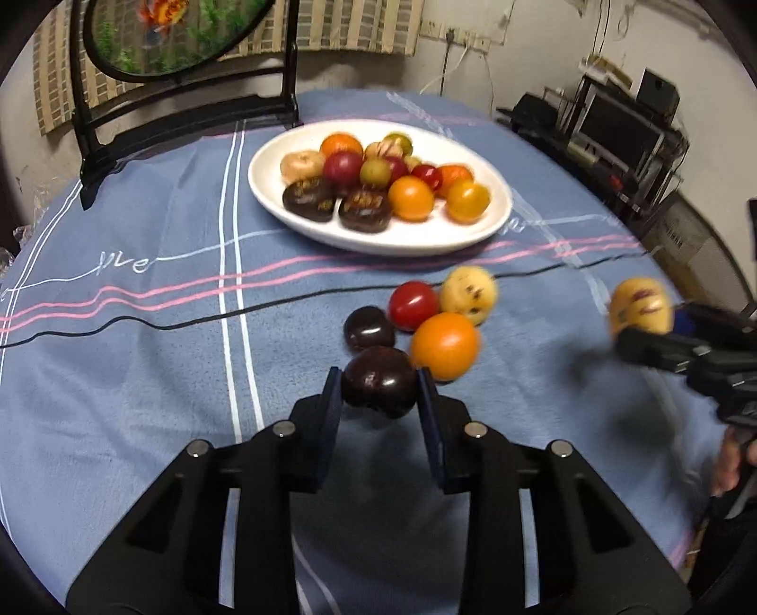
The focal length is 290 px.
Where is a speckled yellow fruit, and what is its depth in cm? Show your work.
Position in the image: (468, 294)
Opposite edges: (443, 282), (495, 304)
Size in pixels = √((495 - 443)² + (304 - 282)²) = 56 px
Real size ≈ 3.5 cm
Depth = focal length × real size / size in pixels = 290 × 3.5 / 56 = 18.1 cm
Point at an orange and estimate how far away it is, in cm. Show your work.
Position in the image: (444, 345)
Opposite edges: (419, 325), (473, 364)
Size in pixels = √((473 - 419)² + (364 - 325)²) = 67 px
Real size ≈ 3.6 cm
Depth = focal length × real size / size in pixels = 290 × 3.6 / 67 = 15.6 cm
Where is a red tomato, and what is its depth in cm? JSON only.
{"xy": [412, 305], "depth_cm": 16.8}
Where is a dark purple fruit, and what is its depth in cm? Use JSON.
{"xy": [378, 393], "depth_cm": 10.6}
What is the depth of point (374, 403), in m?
0.106
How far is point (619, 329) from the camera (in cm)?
10.3
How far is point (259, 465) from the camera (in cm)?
6.1
